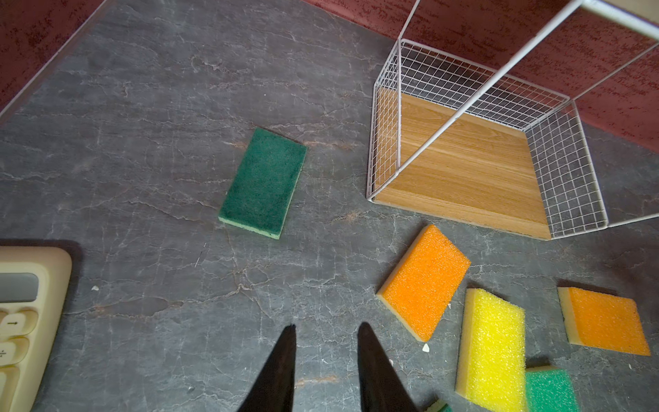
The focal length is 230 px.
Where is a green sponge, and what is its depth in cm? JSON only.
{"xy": [255, 206], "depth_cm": 25.9}
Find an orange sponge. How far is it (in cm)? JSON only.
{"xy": [417, 290], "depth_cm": 27.0}
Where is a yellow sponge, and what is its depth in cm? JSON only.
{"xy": [490, 382], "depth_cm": 25.4}
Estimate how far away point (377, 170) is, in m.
0.319
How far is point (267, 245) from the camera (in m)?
0.269
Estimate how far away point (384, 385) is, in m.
0.064
